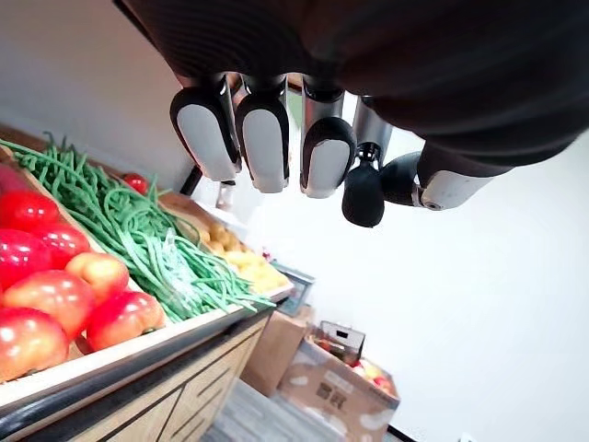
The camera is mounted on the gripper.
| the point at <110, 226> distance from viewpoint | 19 inches. |
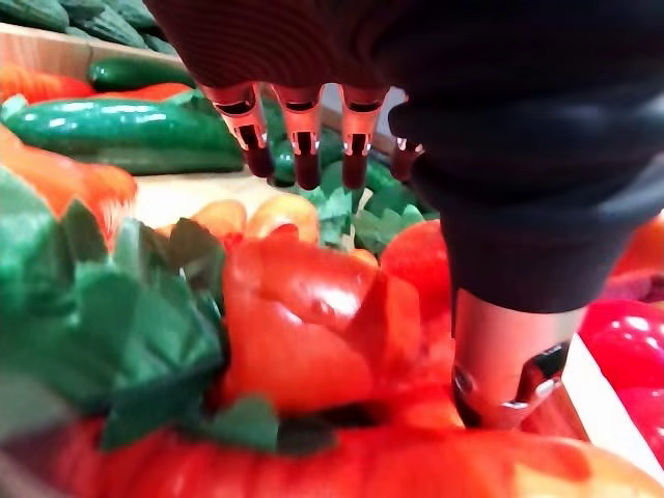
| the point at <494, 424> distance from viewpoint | 3 inches. |
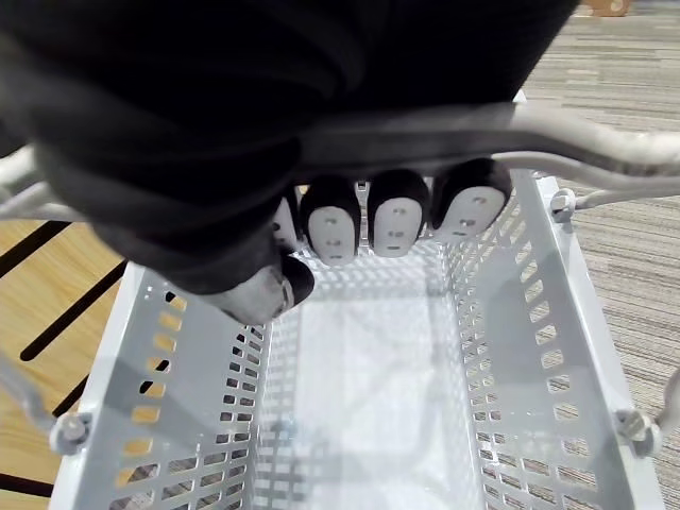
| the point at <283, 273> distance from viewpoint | 4 inches. |
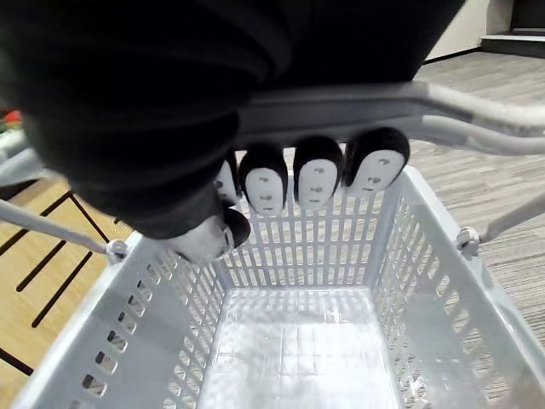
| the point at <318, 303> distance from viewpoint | 14 inches. |
